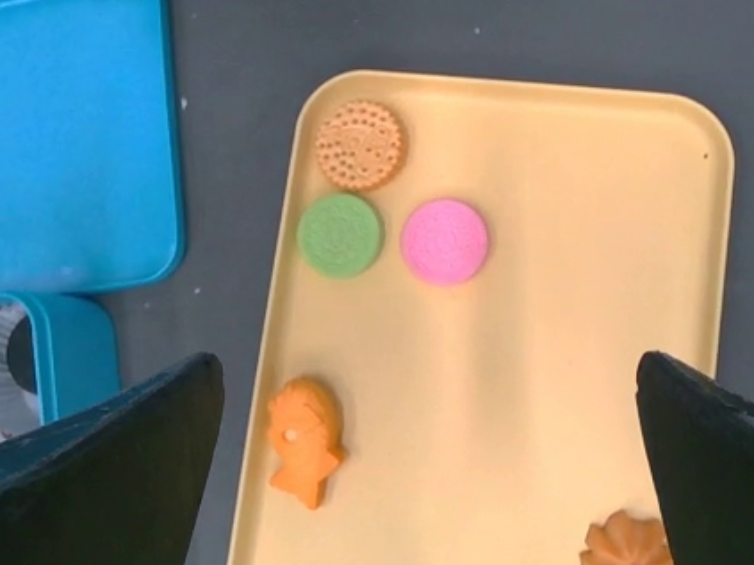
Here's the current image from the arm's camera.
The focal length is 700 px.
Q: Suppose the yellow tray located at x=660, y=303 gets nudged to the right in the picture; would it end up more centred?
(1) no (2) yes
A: (1)
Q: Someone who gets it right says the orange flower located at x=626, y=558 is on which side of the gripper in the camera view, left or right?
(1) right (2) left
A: (1)
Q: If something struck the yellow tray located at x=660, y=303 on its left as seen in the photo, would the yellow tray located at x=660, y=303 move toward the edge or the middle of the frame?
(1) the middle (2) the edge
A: (2)
